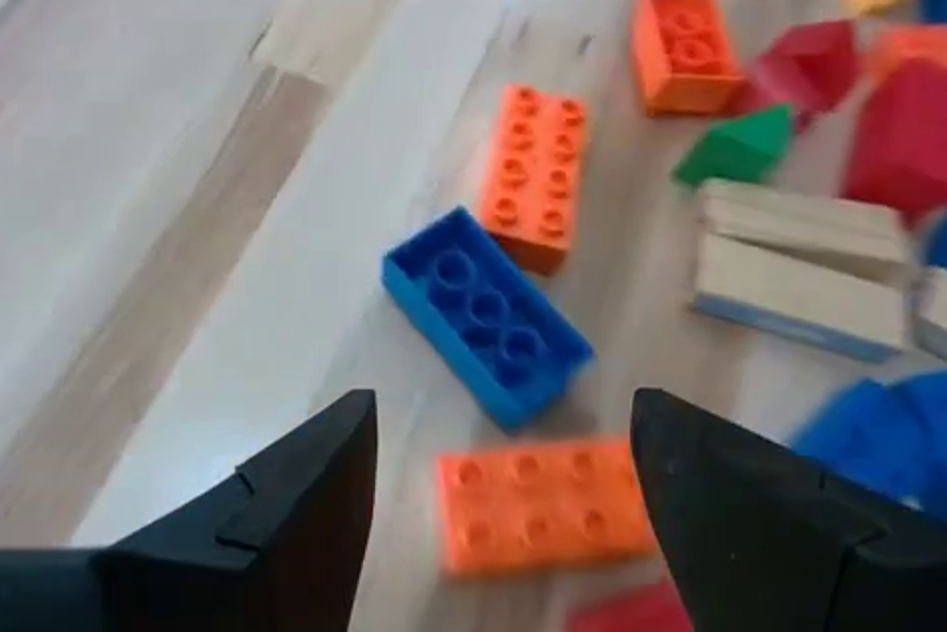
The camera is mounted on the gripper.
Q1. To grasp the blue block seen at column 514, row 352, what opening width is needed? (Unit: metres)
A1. approximately 0.04 metres

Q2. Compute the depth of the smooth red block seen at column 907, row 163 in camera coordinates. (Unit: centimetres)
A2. approximately 23 centimetres

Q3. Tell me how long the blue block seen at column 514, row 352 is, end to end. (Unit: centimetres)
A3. approximately 7 centimetres

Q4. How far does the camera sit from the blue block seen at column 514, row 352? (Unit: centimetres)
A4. approximately 20 centimetres

